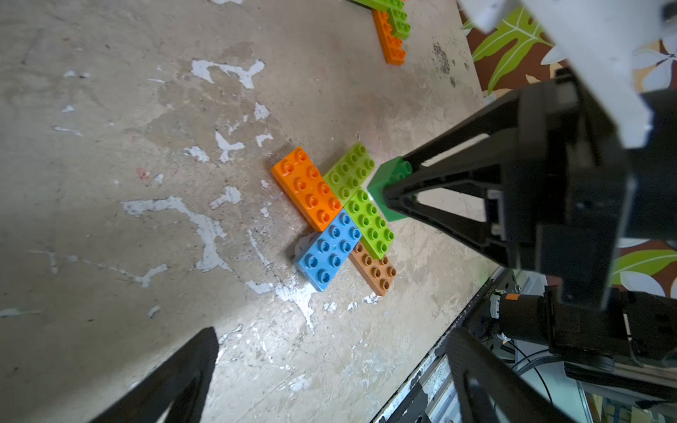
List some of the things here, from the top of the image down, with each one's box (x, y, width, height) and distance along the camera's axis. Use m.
orange toy block: [372, 9, 34, 57]; 0.319 m
orange toy block: [271, 147, 71, 85]; 0.192 m
blue toy block: [294, 210, 68, 82]; 0.192 m
orange toy block: [349, 242, 47, 54]; 0.238 m

